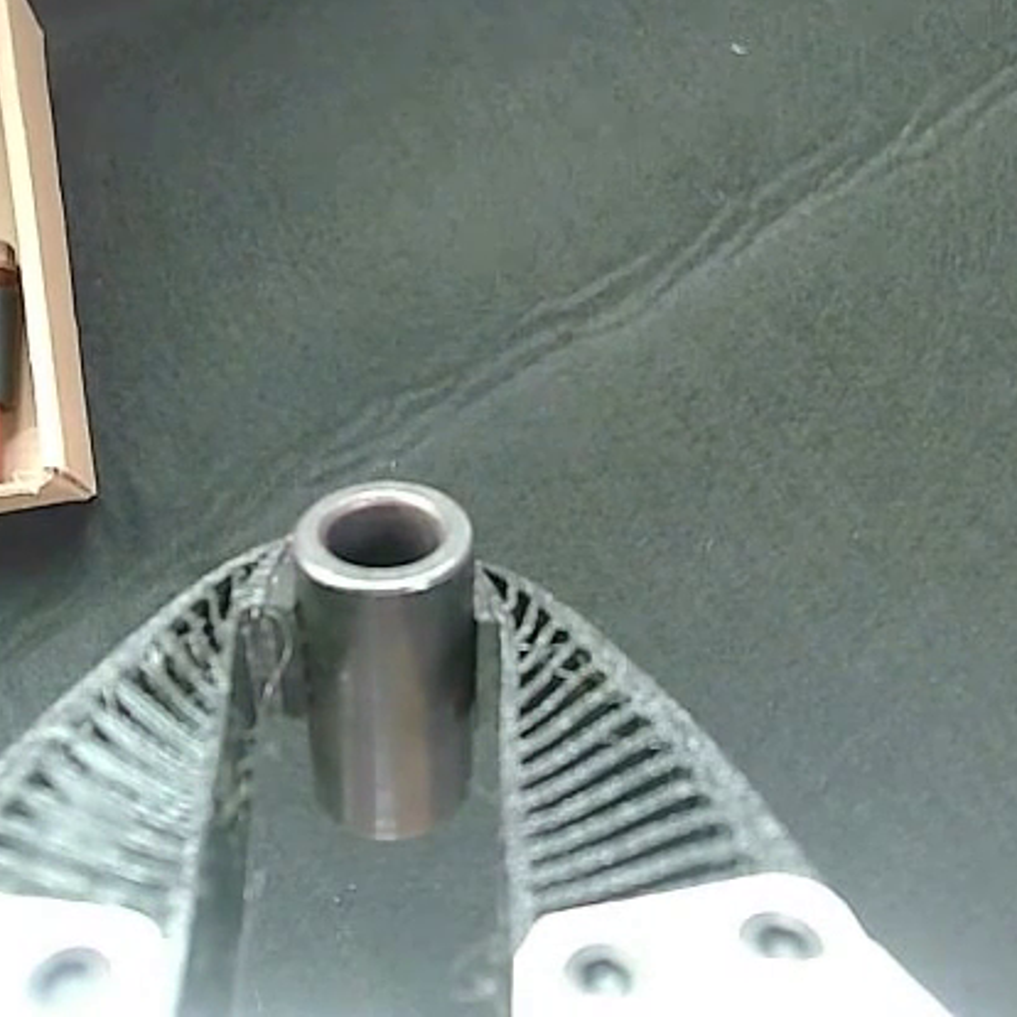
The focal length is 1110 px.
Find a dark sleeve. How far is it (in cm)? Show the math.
Pixel: (386, 684)
Edges: (379, 482), (379, 838)
Size in pixels = 838 - 482 = 356 px
Real size ≈ 4.1 cm
Depth = focal length * real size / size in pixels = 1110 * 4.1 / 356 = 12.8 cm
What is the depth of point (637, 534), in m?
0.32
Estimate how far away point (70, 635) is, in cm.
31.4
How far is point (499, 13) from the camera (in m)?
0.36
